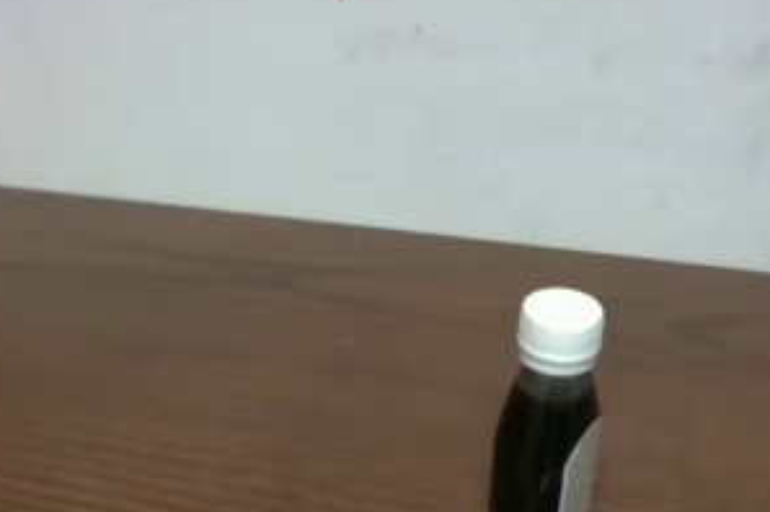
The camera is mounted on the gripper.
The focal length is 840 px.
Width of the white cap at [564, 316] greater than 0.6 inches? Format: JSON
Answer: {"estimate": true}
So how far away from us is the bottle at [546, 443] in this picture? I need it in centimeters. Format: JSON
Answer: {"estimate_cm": 31}
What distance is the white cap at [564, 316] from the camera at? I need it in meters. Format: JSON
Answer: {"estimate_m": 0.29}
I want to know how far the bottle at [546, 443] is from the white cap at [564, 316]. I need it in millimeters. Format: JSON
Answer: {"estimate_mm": 49}
